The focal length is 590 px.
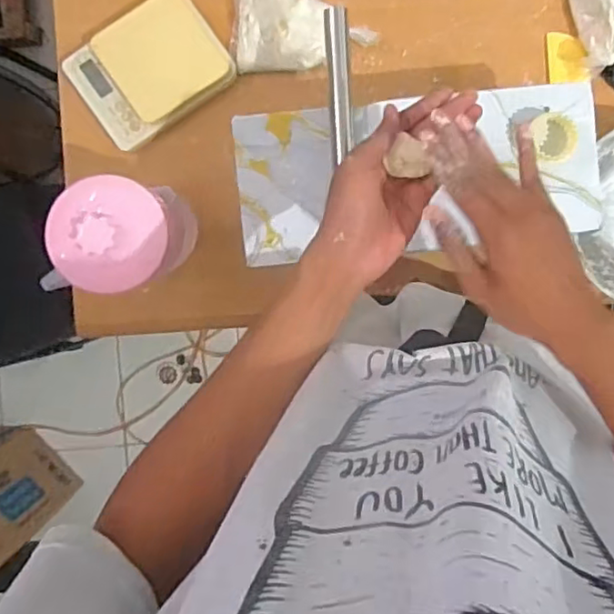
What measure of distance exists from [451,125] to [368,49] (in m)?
0.36

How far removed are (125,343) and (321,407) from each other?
1.25m

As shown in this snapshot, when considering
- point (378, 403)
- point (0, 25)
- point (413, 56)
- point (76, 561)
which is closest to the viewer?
point (76, 561)

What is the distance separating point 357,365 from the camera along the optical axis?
44.2cm

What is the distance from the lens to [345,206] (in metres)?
0.43

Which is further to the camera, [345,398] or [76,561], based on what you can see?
[345,398]

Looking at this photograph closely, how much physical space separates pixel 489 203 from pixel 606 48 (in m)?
0.41

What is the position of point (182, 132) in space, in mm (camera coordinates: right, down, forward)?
(-152, -225, 748)

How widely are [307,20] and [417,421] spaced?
528 millimetres

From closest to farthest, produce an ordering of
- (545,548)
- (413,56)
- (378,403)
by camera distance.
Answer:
1. (545,548)
2. (378,403)
3. (413,56)

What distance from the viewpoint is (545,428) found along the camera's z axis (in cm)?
40.0

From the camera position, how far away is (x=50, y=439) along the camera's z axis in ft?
5.35

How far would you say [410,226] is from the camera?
45.4cm

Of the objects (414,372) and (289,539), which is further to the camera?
(414,372)

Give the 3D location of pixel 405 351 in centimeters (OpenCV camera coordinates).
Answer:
(7.4, 3.0, 43.0)

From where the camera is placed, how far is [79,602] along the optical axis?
0.34 m

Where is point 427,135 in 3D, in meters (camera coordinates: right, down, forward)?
(0.089, -0.127, 0.408)

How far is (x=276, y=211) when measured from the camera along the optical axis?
24.02 inches

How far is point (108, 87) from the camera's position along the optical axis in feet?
2.40

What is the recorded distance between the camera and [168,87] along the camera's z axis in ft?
2.38

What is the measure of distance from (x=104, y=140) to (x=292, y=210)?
29.0cm

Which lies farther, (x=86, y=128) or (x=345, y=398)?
(x=86, y=128)

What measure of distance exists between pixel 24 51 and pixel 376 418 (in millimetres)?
1546
